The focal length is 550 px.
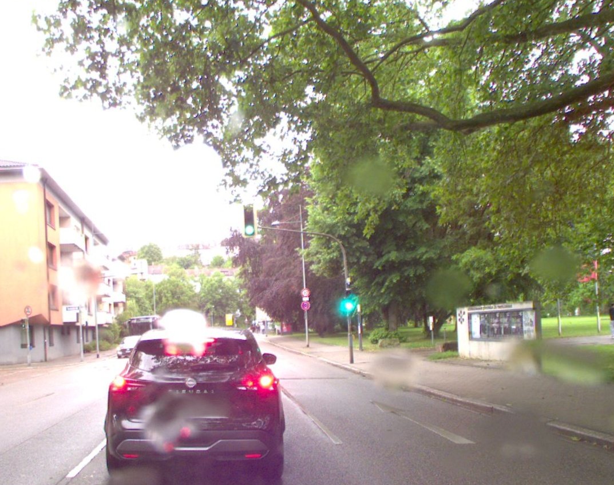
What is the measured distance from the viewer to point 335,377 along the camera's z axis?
57.5 feet

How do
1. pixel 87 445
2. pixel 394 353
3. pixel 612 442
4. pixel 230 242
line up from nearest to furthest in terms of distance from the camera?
pixel 87 445 < pixel 612 442 < pixel 394 353 < pixel 230 242

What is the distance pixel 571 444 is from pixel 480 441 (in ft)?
3.43

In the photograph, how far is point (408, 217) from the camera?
113ft

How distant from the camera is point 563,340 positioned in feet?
97.2

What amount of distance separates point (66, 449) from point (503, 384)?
32.3 feet

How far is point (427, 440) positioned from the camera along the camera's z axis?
305 inches

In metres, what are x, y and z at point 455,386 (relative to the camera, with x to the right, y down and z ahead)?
(3.34, 3.35, 13.39)

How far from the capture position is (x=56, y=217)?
37.2m

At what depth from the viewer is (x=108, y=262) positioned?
177ft

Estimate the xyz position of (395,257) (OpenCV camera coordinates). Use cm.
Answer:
(475, 98, 3328)

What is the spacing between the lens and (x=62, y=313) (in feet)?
120

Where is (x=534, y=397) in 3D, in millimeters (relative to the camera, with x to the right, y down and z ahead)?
(4112, 2880, 10873)

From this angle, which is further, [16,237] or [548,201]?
[16,237]

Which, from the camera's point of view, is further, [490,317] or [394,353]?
[394,353]

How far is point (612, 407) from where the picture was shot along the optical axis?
30.7 feet

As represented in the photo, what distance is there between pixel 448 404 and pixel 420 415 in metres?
1.66

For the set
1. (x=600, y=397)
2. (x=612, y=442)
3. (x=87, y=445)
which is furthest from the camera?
(x=600, y=397)

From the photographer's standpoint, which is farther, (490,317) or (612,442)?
(490,317)

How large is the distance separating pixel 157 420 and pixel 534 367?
12463mm

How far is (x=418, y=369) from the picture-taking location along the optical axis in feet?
59.2

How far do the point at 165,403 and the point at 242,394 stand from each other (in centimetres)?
73

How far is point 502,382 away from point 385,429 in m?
5.82
